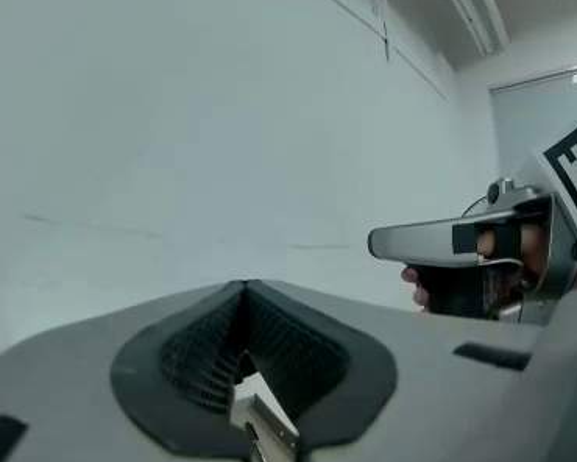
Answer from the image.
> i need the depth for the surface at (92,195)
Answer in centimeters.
41.8
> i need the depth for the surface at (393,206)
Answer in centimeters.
115.2
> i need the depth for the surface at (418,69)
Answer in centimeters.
130.2
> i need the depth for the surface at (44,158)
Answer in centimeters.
33.2
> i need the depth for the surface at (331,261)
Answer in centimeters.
91.7
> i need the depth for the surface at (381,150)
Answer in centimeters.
104.7
